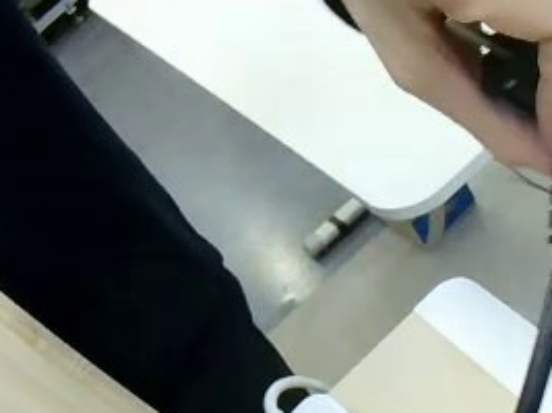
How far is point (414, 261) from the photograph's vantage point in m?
1.850

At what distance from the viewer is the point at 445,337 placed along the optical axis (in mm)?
461

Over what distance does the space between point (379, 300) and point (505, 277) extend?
0.325m

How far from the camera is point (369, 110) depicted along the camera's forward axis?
800 mm

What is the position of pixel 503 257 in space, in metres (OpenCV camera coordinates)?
(0.537, 0.116, 1.711)

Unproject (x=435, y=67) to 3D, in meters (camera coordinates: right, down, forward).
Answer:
(0.041, -0.038, 0.194)

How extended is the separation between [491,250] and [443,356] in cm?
135.4

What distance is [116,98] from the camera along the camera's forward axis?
3567 mm

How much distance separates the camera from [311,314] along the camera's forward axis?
191.8cm

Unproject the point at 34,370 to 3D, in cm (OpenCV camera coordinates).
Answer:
(-10.4, 6.6, 30.0)

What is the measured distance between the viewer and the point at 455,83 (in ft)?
0.638

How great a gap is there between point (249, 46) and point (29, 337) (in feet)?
2.544

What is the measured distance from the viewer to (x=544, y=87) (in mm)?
175

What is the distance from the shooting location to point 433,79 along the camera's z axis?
19.6cm

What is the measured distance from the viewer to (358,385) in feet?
1.552
